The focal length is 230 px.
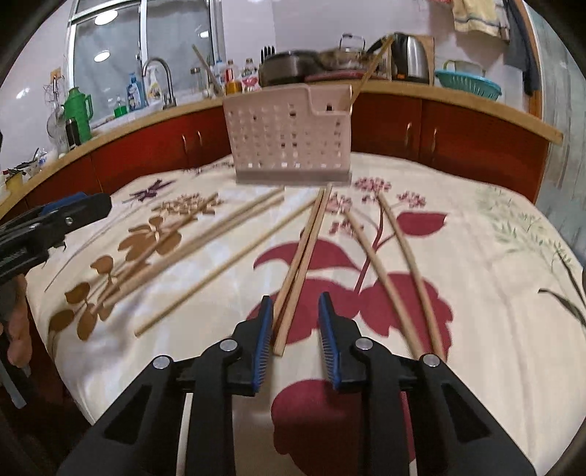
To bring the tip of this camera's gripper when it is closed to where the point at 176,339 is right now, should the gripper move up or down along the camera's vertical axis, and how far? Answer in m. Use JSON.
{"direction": "down", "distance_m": 0.029}

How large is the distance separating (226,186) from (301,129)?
155mm

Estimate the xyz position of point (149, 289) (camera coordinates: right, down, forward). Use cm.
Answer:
(-13.3, 4.0, 17.4)

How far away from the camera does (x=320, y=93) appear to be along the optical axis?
0.278 m

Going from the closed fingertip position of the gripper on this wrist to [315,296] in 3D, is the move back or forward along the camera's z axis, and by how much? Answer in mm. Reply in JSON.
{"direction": "forward", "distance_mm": 29}

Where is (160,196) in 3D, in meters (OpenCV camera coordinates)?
(-0.251, -0.094, 0.362)

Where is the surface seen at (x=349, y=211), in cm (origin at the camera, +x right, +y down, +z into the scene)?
(6.3, -4.1, 25.1)

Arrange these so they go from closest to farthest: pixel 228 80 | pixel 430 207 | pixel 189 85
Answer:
pixel 430 207 < pixel 228 80 < pixel 189 85

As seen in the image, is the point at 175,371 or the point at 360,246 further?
the point at 360,246

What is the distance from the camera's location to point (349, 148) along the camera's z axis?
11.12 inches

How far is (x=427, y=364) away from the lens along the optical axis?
0.063m

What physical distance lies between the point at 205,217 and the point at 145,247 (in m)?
0.087

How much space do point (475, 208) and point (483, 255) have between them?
11.9 cm

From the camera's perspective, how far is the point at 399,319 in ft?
0.436

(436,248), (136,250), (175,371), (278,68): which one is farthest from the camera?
(278,68)

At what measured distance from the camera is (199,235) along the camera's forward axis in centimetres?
23.7

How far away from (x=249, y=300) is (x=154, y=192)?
0.382 metres

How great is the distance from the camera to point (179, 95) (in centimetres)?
111.3

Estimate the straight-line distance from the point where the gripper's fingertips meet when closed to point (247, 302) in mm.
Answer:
47

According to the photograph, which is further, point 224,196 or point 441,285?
point 224,196

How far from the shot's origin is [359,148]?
67.2 centimetres

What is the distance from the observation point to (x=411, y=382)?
63 millimetres

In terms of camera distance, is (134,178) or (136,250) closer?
(136,250)

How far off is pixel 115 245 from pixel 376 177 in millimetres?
410

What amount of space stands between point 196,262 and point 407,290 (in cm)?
18.6

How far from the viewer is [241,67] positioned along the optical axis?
1025mm

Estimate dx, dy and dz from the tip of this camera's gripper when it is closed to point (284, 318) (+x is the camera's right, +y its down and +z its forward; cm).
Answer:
(-0.8, 1.0, 1.3)
